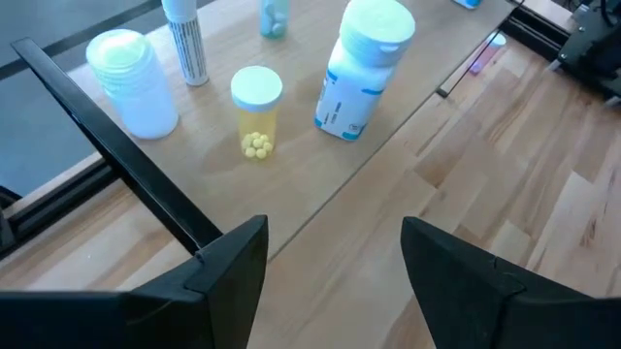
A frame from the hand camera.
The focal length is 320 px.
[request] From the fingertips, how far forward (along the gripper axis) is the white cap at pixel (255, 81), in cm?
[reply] 7.2 cm more.
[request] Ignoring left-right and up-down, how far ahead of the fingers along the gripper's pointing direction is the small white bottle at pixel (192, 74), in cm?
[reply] 13.5 cm from the fingertips.
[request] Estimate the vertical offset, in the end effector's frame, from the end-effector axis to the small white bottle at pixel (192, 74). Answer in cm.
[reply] Move the gripper 4.8 cm up.
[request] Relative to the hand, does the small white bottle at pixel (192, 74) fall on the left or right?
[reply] Left, no doubt.
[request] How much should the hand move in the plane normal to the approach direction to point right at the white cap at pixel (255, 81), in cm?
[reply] You'd move 4.0 cm left and 4.6 cm up.
